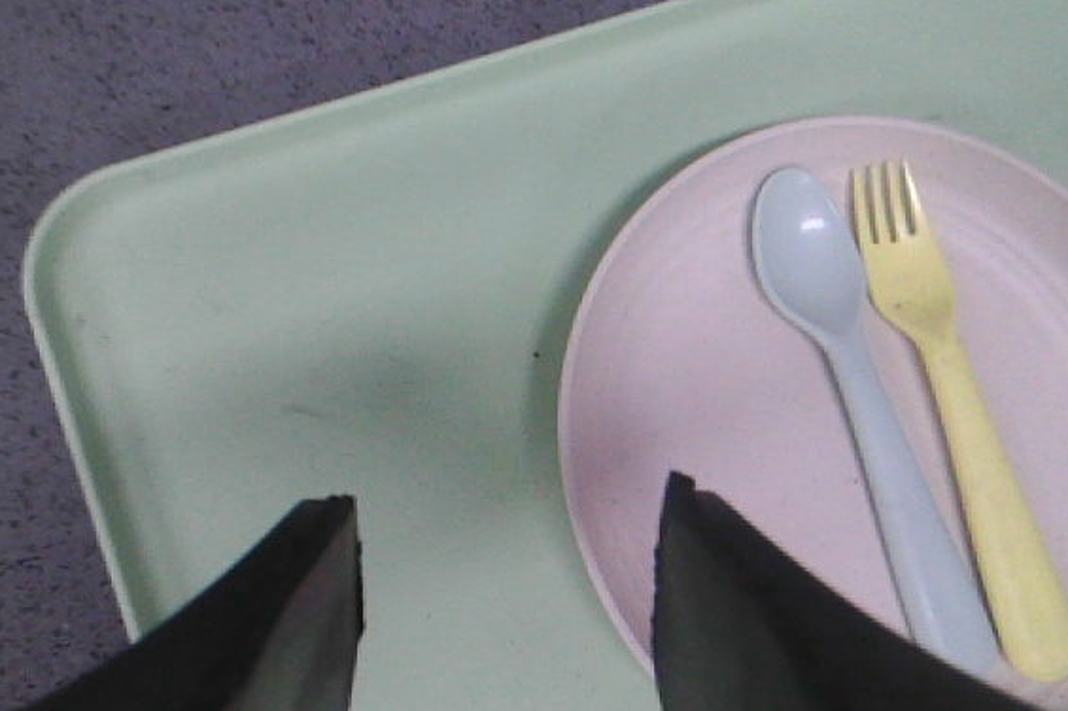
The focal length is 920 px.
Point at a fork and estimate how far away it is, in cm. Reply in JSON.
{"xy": [912, 290], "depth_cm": 29.7}
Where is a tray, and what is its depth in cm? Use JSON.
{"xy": [310, 303], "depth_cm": 28.3}
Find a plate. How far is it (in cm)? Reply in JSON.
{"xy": [689, 379], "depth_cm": 28.6}
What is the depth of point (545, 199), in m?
0.30
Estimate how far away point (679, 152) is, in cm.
30.7
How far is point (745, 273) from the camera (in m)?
0.29
